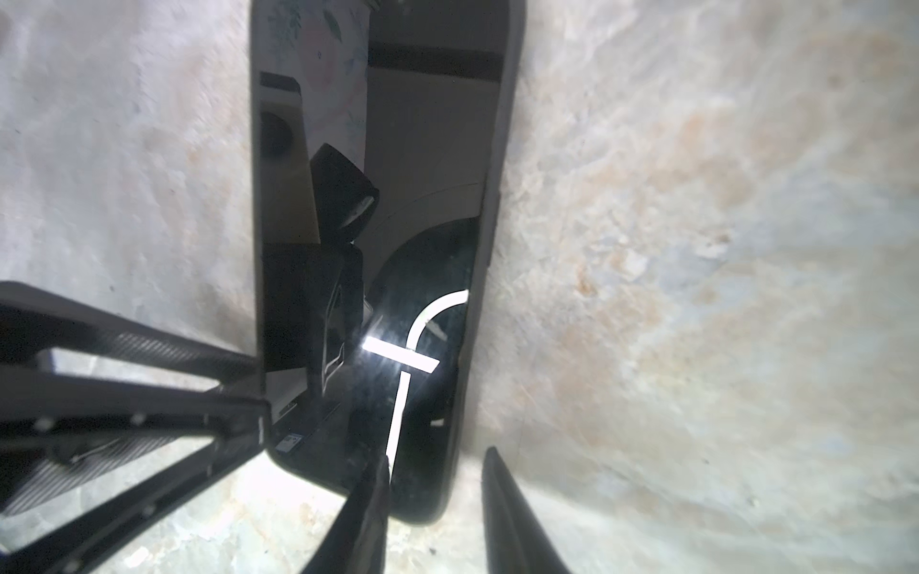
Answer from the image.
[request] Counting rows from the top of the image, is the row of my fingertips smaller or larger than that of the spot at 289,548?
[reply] smaller
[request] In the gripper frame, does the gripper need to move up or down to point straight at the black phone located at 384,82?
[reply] up
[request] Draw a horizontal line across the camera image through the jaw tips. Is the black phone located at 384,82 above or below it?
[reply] above
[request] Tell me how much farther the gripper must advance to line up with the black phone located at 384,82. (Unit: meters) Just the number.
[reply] 0.045
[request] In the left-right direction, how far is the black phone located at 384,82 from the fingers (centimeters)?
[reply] 1.3 left
